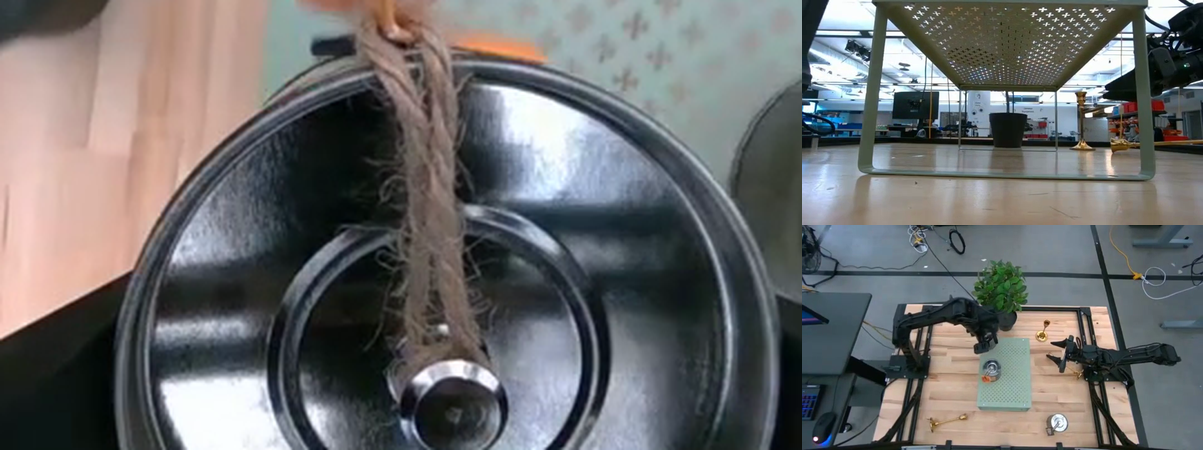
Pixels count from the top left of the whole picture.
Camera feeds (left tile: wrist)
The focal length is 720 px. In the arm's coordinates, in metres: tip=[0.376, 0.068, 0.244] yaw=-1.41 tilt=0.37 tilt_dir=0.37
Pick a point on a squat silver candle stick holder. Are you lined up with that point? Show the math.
Squat silver candle stick holder: at (453, 415)
Spot straight below the gripper: (429, 303)
Offset right in the picture ≈ 0.003 m
Offset up in the picture ≈ -0.008 m
Picture right, in the arm's axes = (cos(yaw), sin(yaw)) = (cos(-1.41), sin(-1.41)) = (0.160, -0.987)
Picture up, in the arm's axes = (-sin(yaw), cos(yaw)) = (0.987, 0.160)
Move = offset right × picture right + offset up × picture up = 0.003 × (0.160, -0.987) + (-0.008) × (0.987, 0.160) = (-0.007, -0.004) m
Target = tip + move = (0.376, 0.068) + (-0.007, -0.004) = (0.369, 0.064) m
Length of the move = √((-0.007)² + (-0.004)²) = 0.008 m
Lined up (within 0.02 m)? 0.008 < 0.02, so yes
